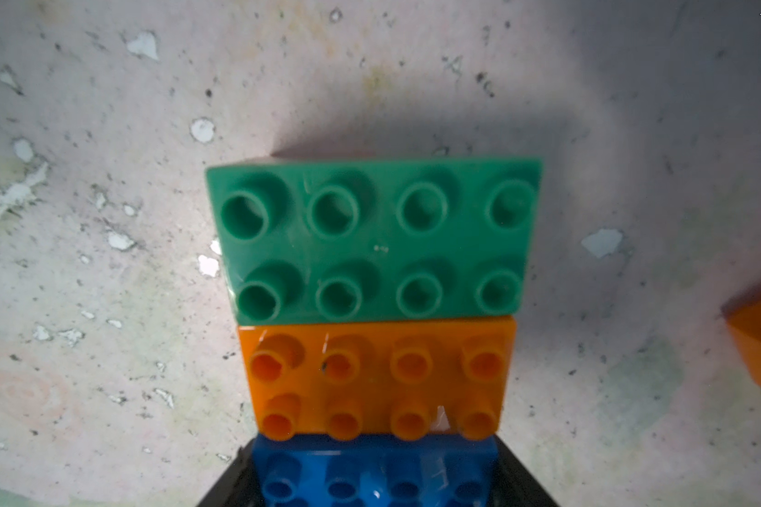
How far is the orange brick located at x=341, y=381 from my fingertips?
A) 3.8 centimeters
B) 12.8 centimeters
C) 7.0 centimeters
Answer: A)
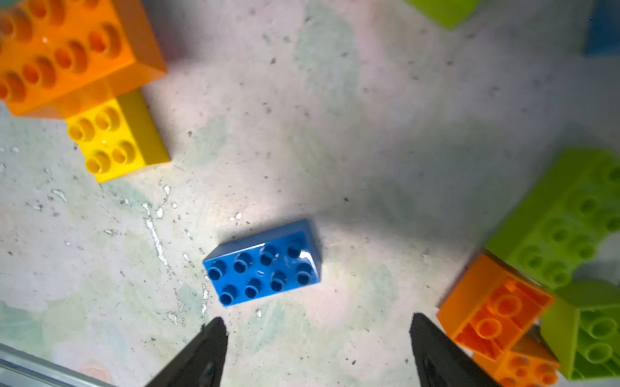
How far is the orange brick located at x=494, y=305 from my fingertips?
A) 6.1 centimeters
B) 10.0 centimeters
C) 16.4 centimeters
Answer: B)
